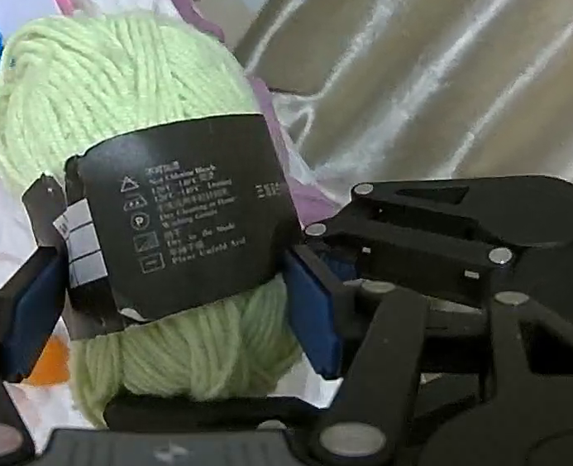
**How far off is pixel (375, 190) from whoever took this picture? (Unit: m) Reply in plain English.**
Close to 0.221 m.

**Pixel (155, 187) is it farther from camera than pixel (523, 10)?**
no

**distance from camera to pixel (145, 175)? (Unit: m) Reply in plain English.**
It's about 0.134 m away.

